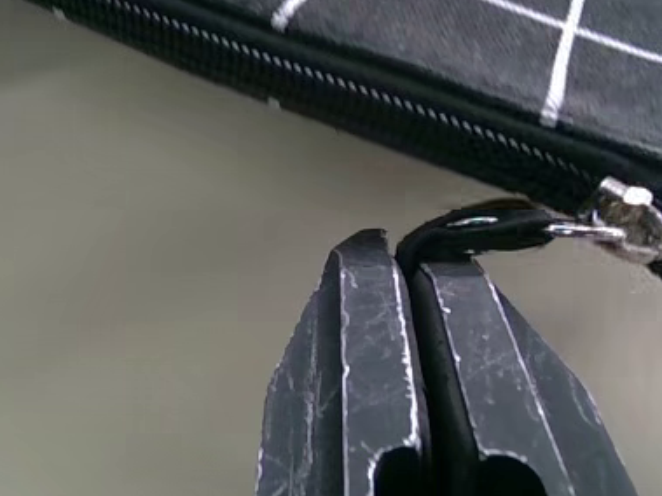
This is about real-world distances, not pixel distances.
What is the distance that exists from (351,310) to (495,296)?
0.018 meters

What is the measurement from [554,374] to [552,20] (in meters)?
0.060

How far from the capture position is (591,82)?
3.59 inches

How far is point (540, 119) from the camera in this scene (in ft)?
0.274

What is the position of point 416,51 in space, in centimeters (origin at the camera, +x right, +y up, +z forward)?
(1.2, 2.7, 9.1)

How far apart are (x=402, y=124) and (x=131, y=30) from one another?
0.147 ft

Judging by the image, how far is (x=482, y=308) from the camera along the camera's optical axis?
0.077 metres

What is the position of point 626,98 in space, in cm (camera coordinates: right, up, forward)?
(3.9, 2.0, 9.0)

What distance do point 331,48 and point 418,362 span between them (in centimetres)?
4.6

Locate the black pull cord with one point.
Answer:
(481,231)

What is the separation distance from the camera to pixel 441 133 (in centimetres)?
8.9

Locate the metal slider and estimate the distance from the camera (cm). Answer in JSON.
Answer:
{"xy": [627, 220], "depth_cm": 8.3}

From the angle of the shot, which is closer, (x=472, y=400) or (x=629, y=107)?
(x=472, y=400)

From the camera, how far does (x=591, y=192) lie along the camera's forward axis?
0.278 ft

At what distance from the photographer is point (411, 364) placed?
0.066 meters

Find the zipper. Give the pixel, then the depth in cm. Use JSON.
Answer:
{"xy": [313, 84], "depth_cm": 9.4}

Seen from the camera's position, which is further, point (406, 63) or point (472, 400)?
point (406, 63)

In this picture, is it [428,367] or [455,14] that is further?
[455,14]

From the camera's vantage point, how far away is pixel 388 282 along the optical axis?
3.15 inches

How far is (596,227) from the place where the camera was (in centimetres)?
8.5
